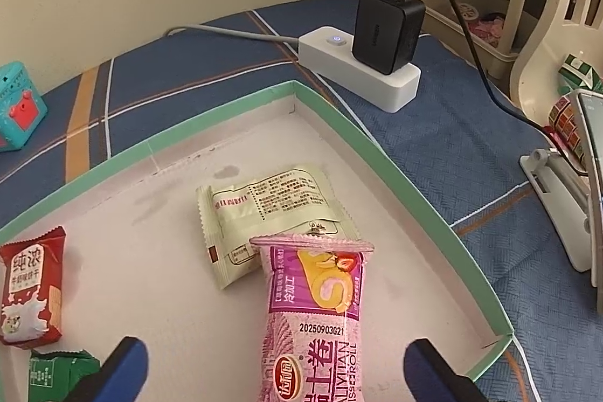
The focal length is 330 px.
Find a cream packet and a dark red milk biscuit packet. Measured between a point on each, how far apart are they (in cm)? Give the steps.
Cream packet: pixel (267, 216), depth ~ 18.4 cm
Dark red milk biscuit packet: pixel (30, 292), depth ~ 16.8 cm
Gap in the image plane ~ 15.8 cm
Depth gap = 18.4 - 16.8 = 1.6 cm
Total distance = sqrt(gap in the image plane**2 + depth gap**2) = sqrt(15.8**2 + 1.6**2) = 15.9 cm
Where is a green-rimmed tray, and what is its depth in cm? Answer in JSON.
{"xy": [319, 105], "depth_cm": 22.3}
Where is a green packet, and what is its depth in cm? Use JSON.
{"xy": [57, 370], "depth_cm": 14.3}
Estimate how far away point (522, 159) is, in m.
0.217
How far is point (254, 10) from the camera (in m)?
0.372
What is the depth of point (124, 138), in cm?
25.5
